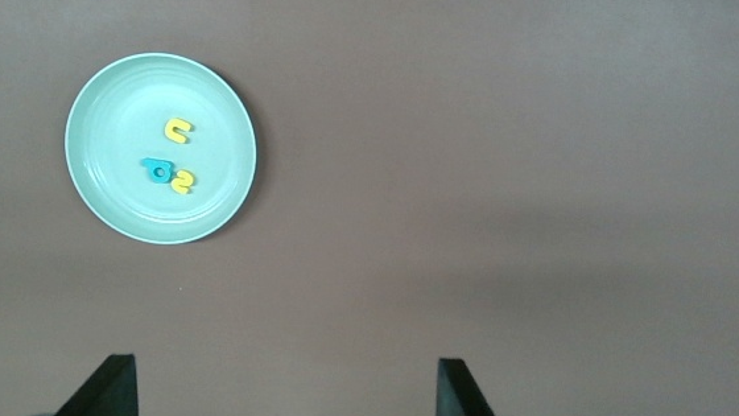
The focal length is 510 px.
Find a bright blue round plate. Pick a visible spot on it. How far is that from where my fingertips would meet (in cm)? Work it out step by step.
Where the fingertips would meet: at (291, 369), depth: about 16.4 cm
Bright blue round plate: at (120, 114), depth: about 53.8 cm
Forward = object depth - fingertip depth = 53.8 - 16.4 = 37.4 cm
Right of the fingertips: about -20.5 cm
Down from the fingertips: about -13.2 cm
Distance = sqrt(forward^2 + right^2 + down^2) = sqrt(37.4^2 + (-20.5)^2 + (-13.2)^2) = 44.6 cm
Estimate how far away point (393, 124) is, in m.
0.540
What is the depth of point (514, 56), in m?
0.524
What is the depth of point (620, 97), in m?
0.530
